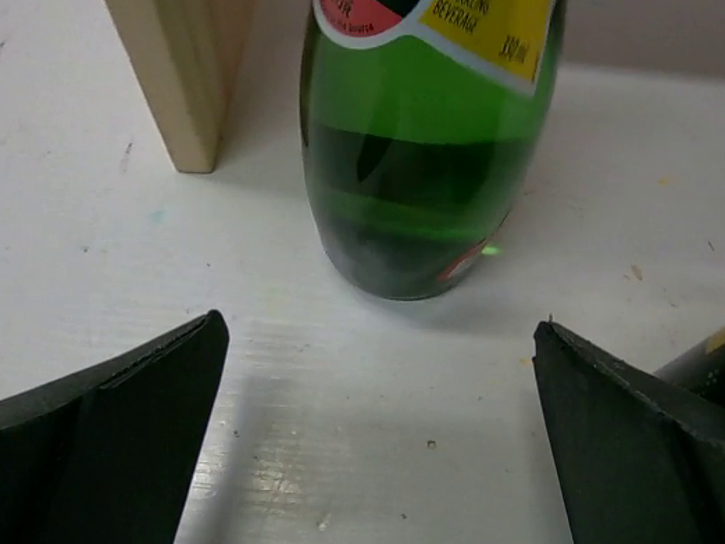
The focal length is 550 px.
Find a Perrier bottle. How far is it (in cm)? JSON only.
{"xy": [434, 39], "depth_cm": 10.7}
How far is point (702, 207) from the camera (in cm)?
23.2
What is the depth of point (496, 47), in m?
0.110
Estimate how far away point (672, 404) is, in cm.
8.7
